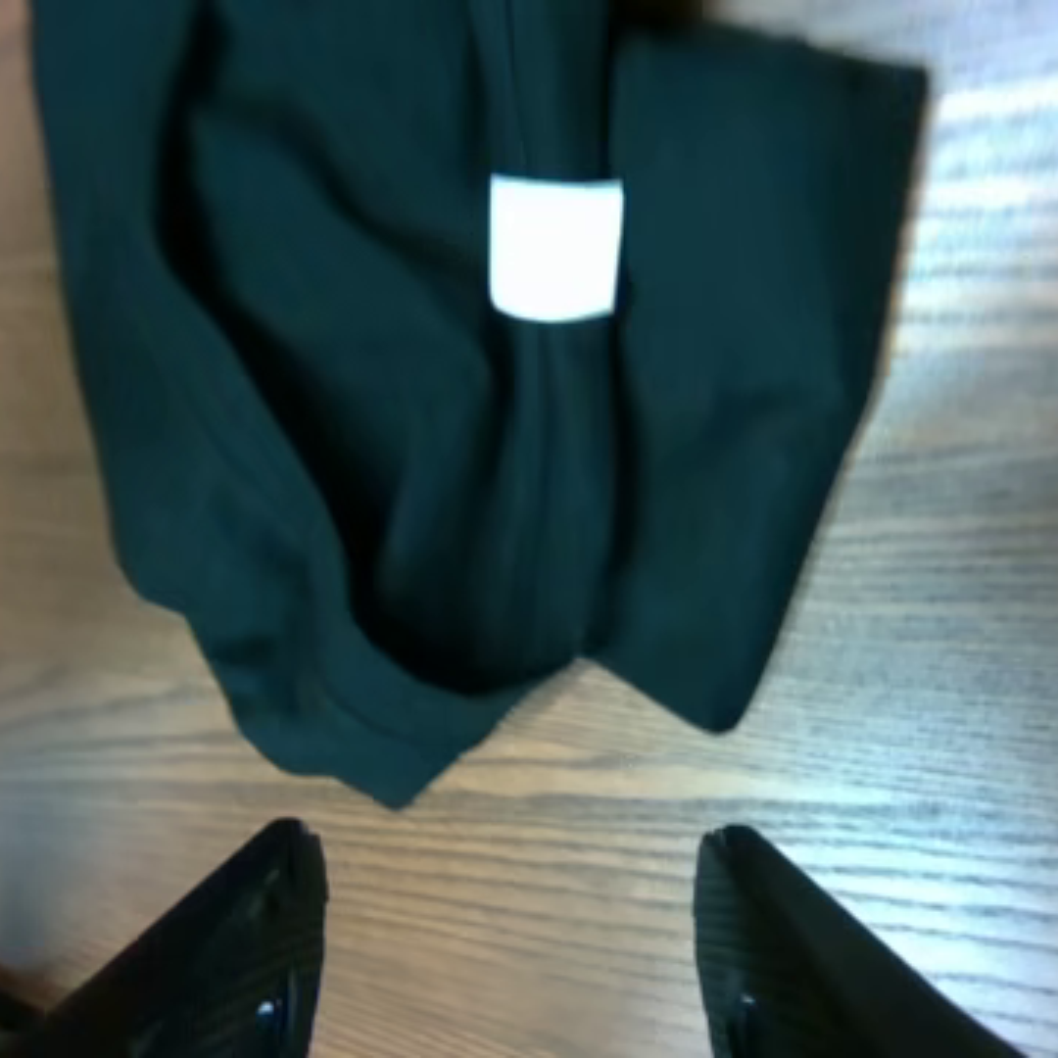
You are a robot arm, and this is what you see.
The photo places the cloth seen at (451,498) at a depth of 0.211 meters.
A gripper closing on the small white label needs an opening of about 0.027 meters.
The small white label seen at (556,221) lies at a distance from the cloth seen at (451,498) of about 0.062 meters.
